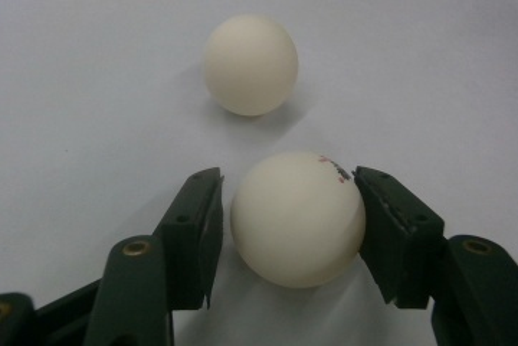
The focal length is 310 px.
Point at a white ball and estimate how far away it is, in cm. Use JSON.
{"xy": [298, 212], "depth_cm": 6.8}
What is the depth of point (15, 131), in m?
0.12
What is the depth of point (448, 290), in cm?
6.2
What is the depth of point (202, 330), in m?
0.09
